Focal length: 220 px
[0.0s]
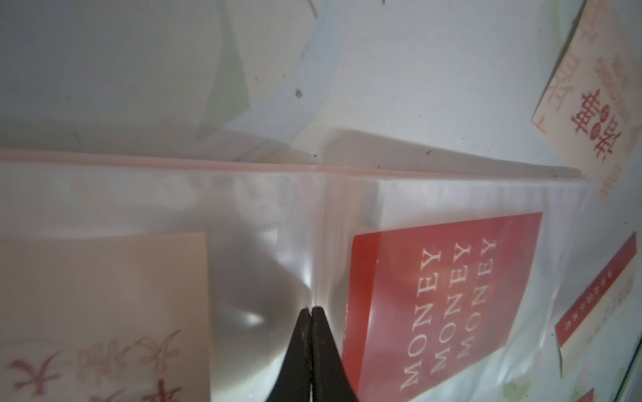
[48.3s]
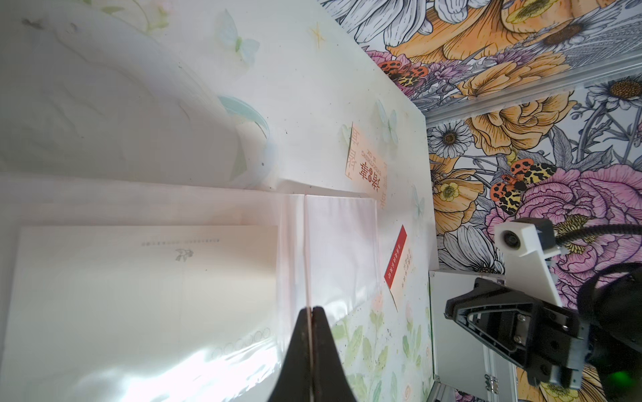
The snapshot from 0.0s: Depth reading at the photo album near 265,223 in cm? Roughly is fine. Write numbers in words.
eight centimetres
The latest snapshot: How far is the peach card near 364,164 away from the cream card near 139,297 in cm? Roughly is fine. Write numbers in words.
thirty-three centimetres
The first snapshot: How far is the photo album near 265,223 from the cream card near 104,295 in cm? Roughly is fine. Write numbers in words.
five centimetres
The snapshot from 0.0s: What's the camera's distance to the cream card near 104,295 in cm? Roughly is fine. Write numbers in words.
six centimetres
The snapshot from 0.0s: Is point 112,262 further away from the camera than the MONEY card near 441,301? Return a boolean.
false
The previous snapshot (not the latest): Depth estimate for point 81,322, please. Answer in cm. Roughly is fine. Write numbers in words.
six centimetres
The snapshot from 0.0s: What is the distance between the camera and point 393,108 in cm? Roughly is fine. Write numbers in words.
ten centimetres
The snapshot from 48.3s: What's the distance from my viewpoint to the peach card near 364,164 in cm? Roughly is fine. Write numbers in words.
thirty-eight centimetres
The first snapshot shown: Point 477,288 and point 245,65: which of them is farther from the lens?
point 477,288
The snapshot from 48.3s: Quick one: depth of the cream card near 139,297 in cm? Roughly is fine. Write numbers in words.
thirteen centimetres
